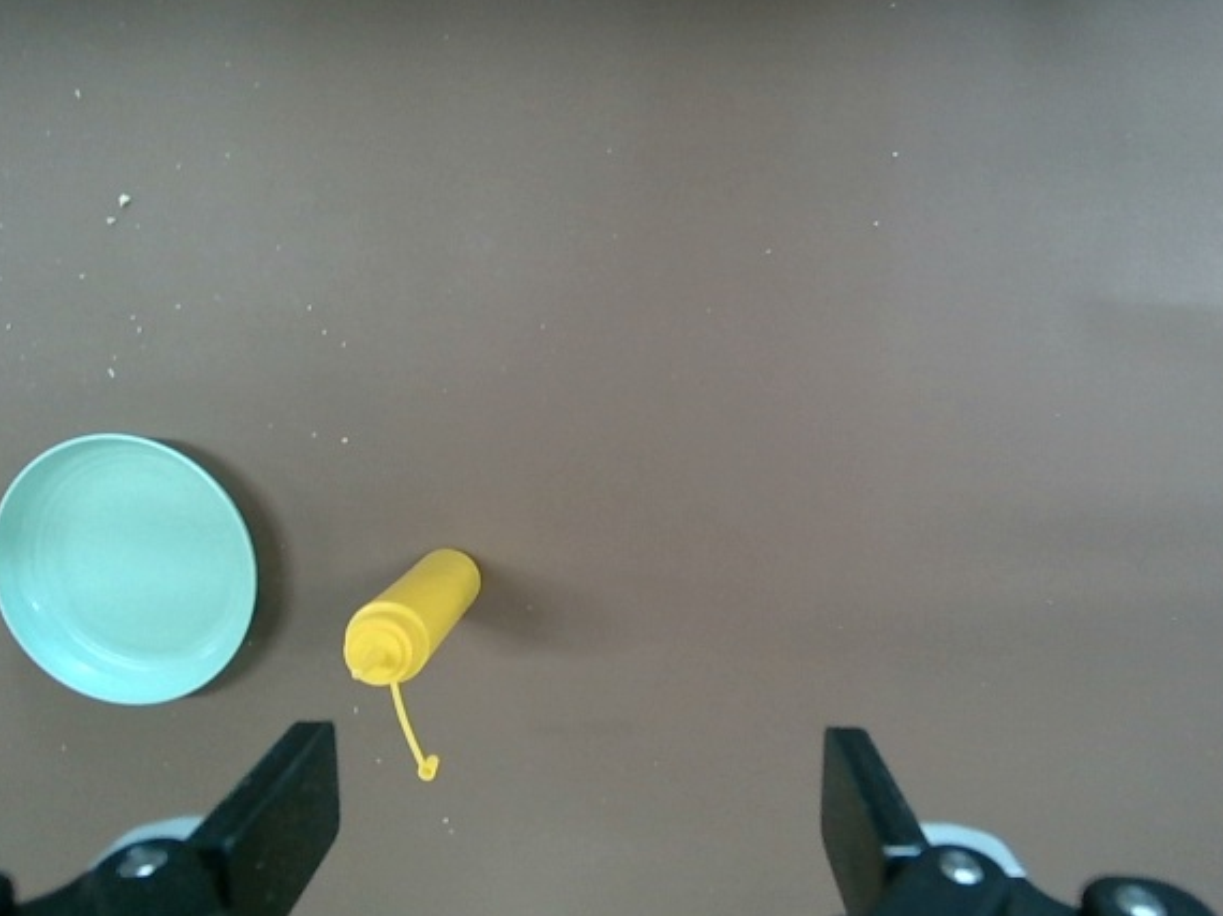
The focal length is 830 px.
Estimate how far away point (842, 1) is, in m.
0.531
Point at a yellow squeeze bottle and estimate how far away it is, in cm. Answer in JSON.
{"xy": [406, 623], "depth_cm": 45.9}
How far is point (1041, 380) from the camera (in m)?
0.549
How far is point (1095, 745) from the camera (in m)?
0.576
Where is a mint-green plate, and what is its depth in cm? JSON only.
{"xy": [119, 548], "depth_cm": 60.6}
